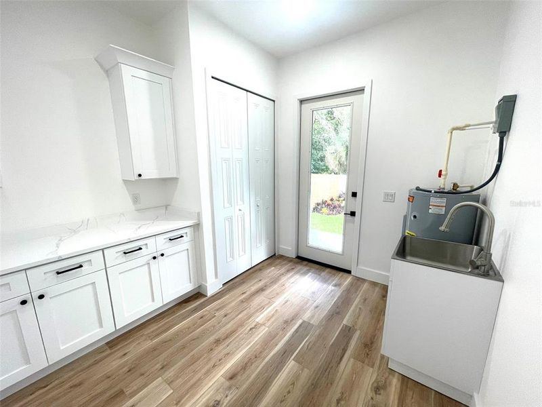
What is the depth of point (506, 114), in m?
1.31
